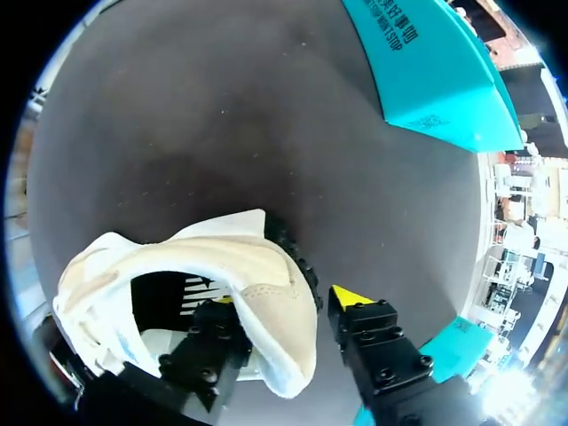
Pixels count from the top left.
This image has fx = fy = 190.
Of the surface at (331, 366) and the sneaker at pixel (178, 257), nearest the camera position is the sneaker at pixel (178, 257).
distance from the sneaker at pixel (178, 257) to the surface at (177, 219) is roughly eighty-five millimetres
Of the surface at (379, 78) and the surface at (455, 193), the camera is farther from the surface at (455, 193).
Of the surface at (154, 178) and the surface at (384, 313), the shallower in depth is the surface at (384, 313).
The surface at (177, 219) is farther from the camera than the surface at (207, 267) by sixty-nine millimetres.
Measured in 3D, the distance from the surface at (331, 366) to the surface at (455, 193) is three hundred thirty-five millimetres.
